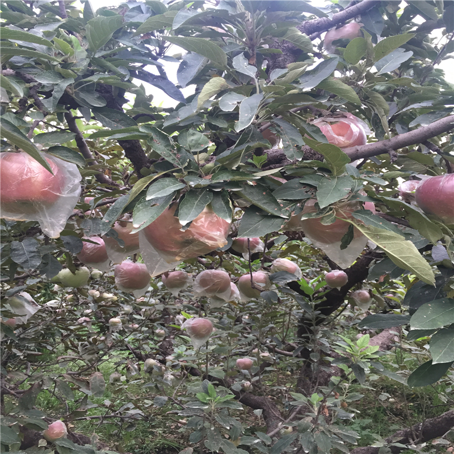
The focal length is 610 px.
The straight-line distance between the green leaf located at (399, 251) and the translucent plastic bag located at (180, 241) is 27.0 cm.
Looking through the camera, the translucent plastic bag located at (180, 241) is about 78.2 cm away.
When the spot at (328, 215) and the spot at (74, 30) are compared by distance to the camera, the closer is the spot at (328, 215).
